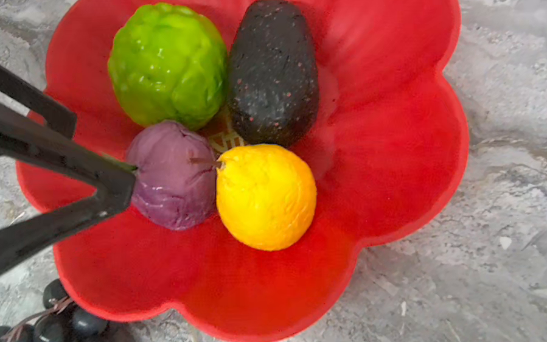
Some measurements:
Distance of the red fruit bowl @ (x=391, y=9) from the lens? Tell me briefly.
Roughly 237 mm from the viewpoint.
If you measured from the camera, would point (x=270, y=246) or point (x=540, y=96) be closer? Tell me briefly.
Going with point (x=270, y=246).
Tell me the distance from the camera to point (x=284, y=107). Tell me briefly.
212 mm.
How far back from the lens is point (x=488, y=86)? Tell me briefly.
Roughly 251 mm from the viewpoint.
What's the distance to point (x=143, y=62) from the camera position? Tell me briefly.
Looks like 215 mm.
